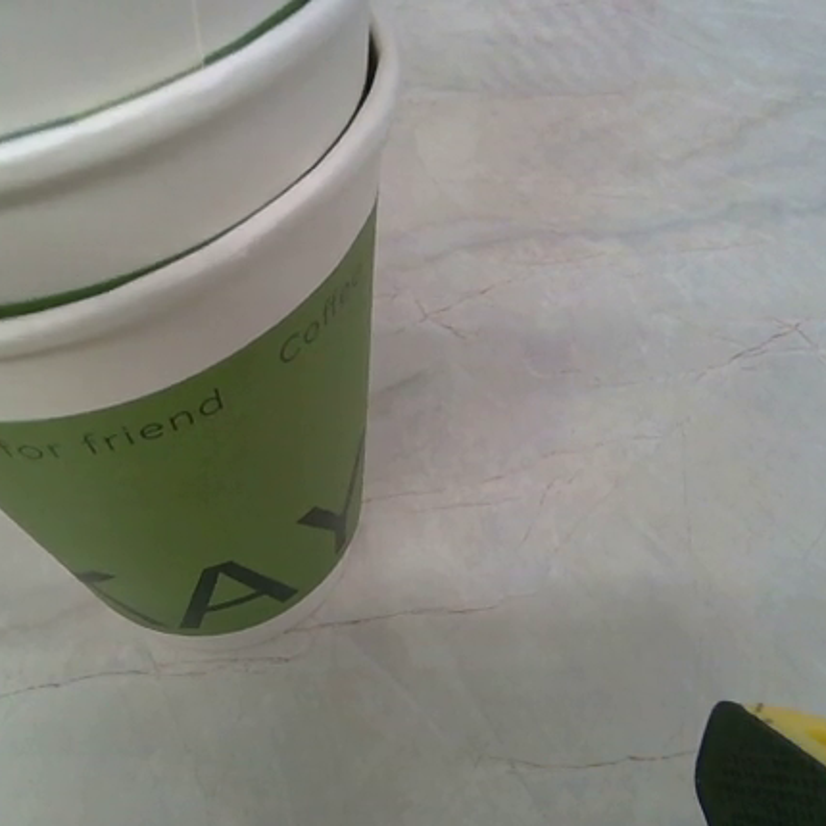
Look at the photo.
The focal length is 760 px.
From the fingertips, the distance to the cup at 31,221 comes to 0.07 m.
